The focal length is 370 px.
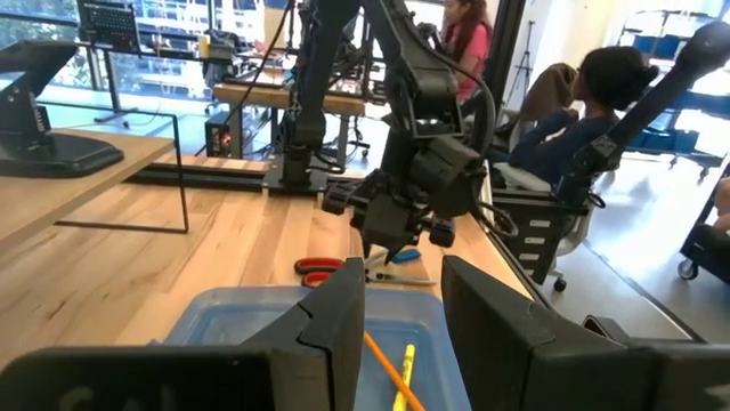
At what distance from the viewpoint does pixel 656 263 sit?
8.124ft

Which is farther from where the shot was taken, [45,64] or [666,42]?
[666,42]

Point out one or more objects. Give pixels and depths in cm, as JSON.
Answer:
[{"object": "table", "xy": [251, 246], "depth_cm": 55.9}]

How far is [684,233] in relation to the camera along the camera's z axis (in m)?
3.006

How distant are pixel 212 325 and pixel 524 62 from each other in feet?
13.295

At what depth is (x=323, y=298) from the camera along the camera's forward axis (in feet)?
0.253

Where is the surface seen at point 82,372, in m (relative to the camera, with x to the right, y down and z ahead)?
(-0.028, 0.016, 0.036)

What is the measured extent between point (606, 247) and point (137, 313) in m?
2.975

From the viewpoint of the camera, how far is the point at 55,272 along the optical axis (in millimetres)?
449

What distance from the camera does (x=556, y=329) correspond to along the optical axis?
64mm

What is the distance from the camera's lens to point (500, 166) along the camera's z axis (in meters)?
1.710

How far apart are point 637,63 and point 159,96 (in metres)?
4.079

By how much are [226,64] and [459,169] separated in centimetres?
381.0

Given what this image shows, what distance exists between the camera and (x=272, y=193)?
0.738m

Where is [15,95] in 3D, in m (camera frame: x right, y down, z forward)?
(-0.369, -0.119, 0.383)

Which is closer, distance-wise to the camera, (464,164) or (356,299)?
(356,299)

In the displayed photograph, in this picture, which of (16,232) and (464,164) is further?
(464,164)

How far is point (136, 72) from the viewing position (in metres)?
3.717
